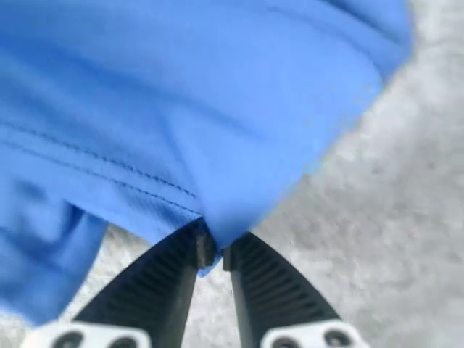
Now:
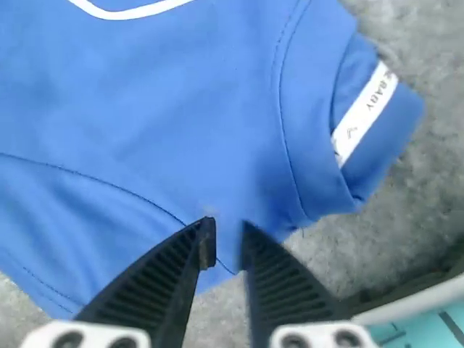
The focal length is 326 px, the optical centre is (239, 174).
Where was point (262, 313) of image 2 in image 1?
on the gripper
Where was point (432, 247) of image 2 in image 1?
out of view
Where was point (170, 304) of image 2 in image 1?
on the gripper
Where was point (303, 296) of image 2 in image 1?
on the gripper
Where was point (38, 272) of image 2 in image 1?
out of view
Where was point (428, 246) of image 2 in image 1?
out of view
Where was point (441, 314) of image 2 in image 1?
out of view
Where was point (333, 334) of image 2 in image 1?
on the gripper
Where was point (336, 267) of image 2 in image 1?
out of view
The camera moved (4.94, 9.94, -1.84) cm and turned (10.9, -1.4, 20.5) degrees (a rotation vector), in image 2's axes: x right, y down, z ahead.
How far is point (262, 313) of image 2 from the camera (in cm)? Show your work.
Same point in image 1: it moves with the camera, so can't triangulate
Depth ≈ 8.5 cm
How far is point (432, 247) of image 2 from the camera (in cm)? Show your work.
Same point in image 1: out of view, so can't triangulate
Depth ≈ 19.0 cm
